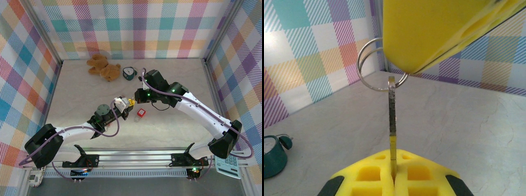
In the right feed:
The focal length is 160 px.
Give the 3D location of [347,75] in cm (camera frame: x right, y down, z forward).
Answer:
(-19.6, -10.1, 70.0)

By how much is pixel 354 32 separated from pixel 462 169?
64.3 cm

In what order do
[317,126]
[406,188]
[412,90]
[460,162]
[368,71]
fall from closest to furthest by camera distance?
[406,188], [460,162], [317,126], [412,90], [368,71]

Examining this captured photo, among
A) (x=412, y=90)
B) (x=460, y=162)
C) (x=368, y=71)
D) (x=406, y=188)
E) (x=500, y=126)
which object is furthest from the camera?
(x=368, y=71)

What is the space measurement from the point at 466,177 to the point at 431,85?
38.8 centimetres

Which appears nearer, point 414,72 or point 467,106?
point 414,72

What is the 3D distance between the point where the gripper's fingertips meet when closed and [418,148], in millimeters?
280

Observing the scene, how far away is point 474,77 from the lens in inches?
25.48

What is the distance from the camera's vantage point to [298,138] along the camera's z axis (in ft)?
1.390

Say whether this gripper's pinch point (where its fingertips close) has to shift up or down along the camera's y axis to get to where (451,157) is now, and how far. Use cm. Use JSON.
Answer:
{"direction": "down", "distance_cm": 8.6}

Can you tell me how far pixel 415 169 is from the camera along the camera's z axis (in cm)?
7.1

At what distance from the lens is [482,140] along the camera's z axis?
359 millimetres

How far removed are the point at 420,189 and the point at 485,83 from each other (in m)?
0.682

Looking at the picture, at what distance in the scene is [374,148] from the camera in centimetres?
36.8

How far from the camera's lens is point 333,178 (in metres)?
0.062

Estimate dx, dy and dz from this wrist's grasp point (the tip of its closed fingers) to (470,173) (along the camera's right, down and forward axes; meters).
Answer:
(0.141, 0.103, 0.200)

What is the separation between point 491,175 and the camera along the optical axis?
28.5cm

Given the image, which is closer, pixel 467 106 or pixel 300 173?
pixel 300 173

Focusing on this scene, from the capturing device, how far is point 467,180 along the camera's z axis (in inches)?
11.04

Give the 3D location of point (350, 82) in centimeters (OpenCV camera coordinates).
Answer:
(-19.0, -7.5, 71.7)

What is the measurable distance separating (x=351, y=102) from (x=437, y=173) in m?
0.528

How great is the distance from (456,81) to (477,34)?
69.5 centimetres

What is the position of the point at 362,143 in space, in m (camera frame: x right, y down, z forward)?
(-0.073, 0.108, 0.387)

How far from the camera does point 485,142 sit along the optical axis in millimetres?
352

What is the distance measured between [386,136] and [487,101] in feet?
1.090

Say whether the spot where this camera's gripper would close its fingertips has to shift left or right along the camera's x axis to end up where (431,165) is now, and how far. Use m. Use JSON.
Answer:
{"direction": "right", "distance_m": 0.017}

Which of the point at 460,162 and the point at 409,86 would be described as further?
the point at 409,86
